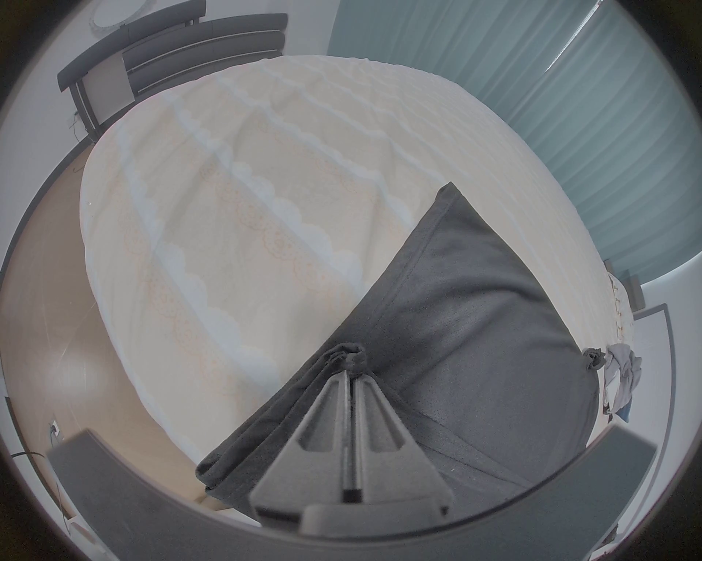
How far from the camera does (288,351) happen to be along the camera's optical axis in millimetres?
96

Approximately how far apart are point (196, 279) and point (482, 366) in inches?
8.13

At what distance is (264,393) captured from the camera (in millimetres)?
86

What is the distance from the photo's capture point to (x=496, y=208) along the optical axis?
0.205 m

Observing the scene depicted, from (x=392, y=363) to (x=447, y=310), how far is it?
0.183 ft

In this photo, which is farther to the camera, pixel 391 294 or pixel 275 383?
pixel 391 294

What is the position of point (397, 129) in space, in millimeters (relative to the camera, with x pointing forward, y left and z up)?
(206, -62, 200)

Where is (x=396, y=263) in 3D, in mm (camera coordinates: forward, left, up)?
(131, -32, 12)

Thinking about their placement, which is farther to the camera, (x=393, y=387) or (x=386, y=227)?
(x=386, y=227)

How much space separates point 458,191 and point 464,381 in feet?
0.544

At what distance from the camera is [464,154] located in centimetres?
23.7

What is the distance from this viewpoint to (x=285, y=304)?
0.104 meters

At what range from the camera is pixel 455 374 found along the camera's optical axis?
0.371 feet

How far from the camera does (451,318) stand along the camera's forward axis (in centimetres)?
12.4

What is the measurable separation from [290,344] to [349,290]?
0.047 m

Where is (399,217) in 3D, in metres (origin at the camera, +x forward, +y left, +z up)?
(0.148, -0.040, 0.051)

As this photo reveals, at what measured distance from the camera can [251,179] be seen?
4.86 inches

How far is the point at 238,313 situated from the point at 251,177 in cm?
10.2

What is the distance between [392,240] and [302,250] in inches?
2.59

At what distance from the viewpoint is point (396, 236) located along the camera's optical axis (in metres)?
0.140

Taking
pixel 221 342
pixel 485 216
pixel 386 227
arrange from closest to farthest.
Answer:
1. pixel 221 342
2. pixel 386 227
3. pixel 485 216

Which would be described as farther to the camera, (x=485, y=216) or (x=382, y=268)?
(x=485, y=216)

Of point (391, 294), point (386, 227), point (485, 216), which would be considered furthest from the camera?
point (485, 216)
